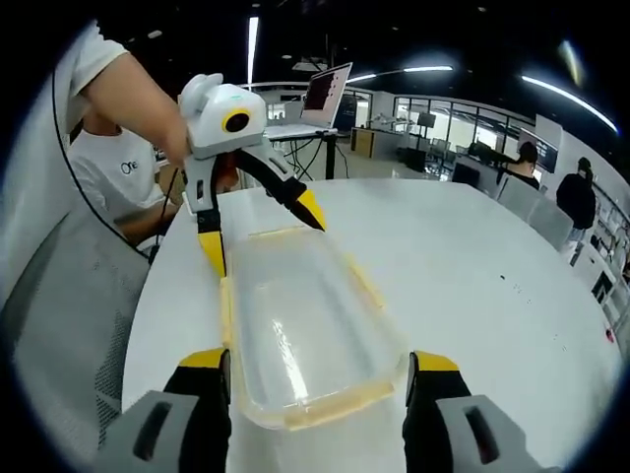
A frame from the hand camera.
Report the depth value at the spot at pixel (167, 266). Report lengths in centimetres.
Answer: The spot at pixel (167, 266) sits about 27.1 cm away.
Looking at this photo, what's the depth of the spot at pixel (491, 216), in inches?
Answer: I'd estimate 19.8 in.
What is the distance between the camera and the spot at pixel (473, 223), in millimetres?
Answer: The camera is 440 mm from the spot at pixel (473, 223).
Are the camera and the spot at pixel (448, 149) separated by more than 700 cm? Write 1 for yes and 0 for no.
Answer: 0
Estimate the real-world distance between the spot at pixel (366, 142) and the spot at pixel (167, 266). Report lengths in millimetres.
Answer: I get 5088 mm.
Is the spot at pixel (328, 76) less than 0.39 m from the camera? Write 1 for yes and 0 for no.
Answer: 0
